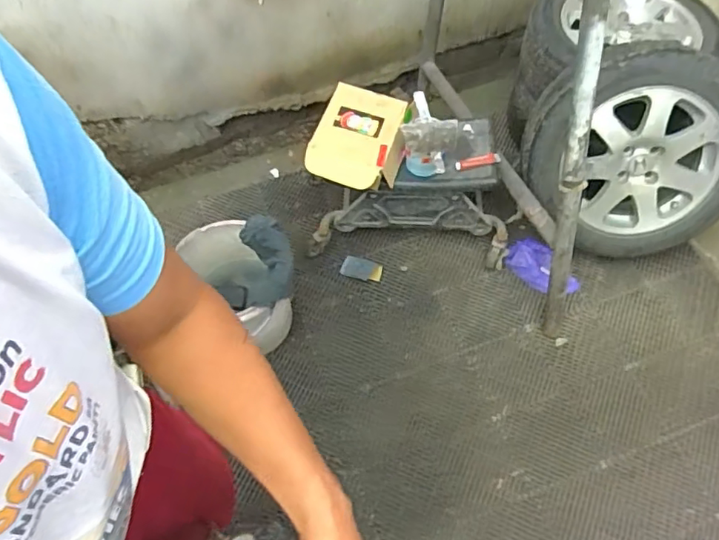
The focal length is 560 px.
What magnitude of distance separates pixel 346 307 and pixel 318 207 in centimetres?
36.5

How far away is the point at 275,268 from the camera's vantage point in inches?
54.93

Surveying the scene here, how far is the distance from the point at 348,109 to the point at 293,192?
1.476ft

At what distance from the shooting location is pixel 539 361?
61.61 inches

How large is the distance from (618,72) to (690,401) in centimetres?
88.1

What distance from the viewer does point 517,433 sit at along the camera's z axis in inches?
57.82

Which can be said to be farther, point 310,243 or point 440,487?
point 310,243

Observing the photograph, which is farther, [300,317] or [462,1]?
[462,1]

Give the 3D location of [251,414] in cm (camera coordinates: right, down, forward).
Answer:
(-9.2, 12.3, 47.3)

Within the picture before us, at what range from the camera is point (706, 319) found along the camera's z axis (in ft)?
5.235

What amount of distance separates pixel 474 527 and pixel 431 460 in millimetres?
186

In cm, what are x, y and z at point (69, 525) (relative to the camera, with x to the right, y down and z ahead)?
(-20.0, 17.6, 38.4)

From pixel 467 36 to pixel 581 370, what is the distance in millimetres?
1290

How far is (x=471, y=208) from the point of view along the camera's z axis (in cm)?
156.9

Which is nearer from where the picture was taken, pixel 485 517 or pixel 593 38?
pixel 593 38

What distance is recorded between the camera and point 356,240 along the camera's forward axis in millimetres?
1743

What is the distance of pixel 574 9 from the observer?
1.726m

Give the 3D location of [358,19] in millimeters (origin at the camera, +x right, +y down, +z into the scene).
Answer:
(-4, -828, 1835)

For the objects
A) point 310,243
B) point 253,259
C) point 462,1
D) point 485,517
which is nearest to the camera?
point 485,517

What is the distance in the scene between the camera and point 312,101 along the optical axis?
208.1 centimetres

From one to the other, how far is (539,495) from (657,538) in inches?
10.83

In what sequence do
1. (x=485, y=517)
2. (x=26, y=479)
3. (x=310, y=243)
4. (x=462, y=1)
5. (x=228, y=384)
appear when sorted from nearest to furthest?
(x=26, y=479), (x=228, y=384), (x=485, y=517), (x=310, y=243), (x=462, y=1)

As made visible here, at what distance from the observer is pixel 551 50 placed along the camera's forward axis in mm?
1584
